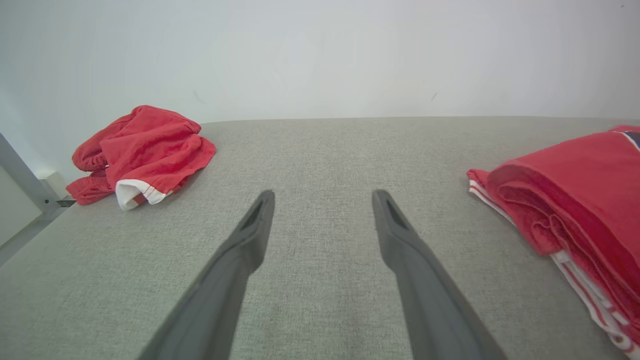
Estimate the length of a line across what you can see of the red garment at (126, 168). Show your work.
Physical span: about 18.3 cm
Endpoints: (77, 201), (195, 123)
Span in the image = sqrt((195 - 77)^2 + (201 - 123)^2) = 141 px
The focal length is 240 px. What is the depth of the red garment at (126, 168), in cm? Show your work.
Depth = focal length * physical span / span in the image = 240 * 18.3 / 141 = 31.1 cm
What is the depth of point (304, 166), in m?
0.311
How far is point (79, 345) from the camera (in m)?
0.165
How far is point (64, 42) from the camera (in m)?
0.529
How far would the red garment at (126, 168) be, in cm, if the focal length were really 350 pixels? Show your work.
Depth = focal length * physical span / span in the image = 350 * 18.3 / 141 = 45.4 cm
